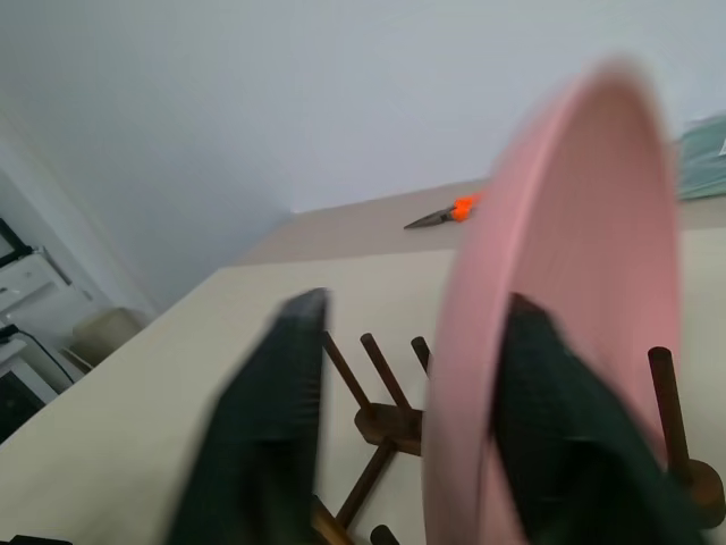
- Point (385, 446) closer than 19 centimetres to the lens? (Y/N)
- N
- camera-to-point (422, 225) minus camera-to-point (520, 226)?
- 51.9 centimetres.
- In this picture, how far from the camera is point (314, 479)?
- Roughly 6.7 centimetres from the viewpoint.
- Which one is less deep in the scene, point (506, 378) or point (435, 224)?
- The closer one is point (506, 378).
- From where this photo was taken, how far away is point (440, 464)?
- The depth is 7.4 centimetres.
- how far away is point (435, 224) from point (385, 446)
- Roughly 35.4 centimetres in a straight line.
